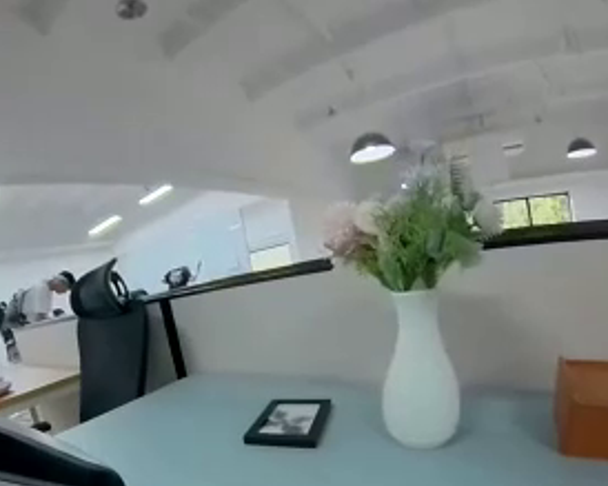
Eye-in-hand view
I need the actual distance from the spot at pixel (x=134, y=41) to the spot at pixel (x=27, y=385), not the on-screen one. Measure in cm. 342.3 centimeters
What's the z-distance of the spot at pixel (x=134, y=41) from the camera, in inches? 121.0 inches
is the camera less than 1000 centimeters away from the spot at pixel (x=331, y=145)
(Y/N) Y
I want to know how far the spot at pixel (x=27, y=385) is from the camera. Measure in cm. 99.7 centimeters
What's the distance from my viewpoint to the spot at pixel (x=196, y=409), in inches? 23.5 inches
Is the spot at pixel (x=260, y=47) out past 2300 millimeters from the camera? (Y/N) Y
